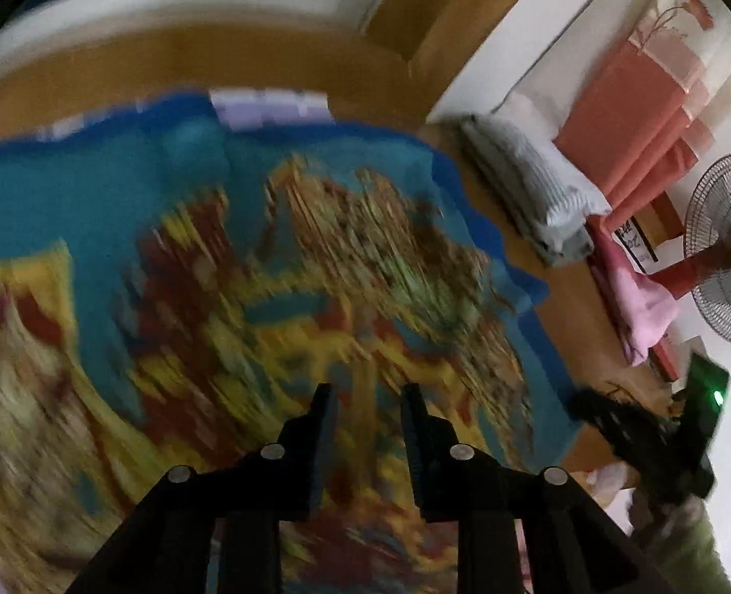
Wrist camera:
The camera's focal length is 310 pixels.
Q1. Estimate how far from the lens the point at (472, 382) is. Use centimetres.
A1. Looks like 18.4 centimetres.

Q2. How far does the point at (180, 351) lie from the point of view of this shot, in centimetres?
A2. Looks like 12.4 centimetres.

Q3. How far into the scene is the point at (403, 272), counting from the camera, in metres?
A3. Somewhere near 0.201 metres.

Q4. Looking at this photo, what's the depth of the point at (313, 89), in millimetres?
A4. The point at (313, 89) sits about 288 millimetres away.

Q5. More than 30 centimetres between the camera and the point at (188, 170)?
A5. Nope

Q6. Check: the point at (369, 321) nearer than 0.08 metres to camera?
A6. Nope

